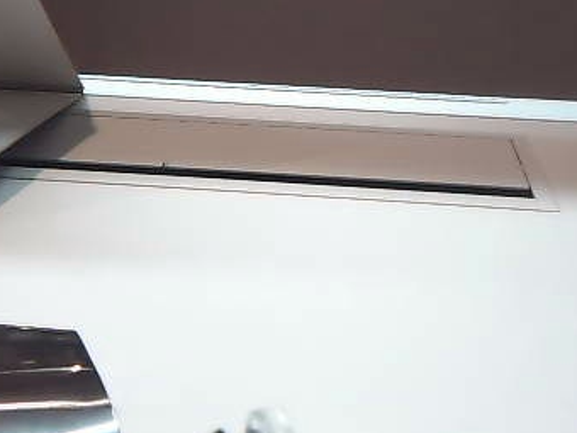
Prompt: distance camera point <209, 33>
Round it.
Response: About 60 centimetres

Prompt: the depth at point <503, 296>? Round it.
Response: About 41 centimetres

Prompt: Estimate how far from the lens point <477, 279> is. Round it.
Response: About 43 centimetres

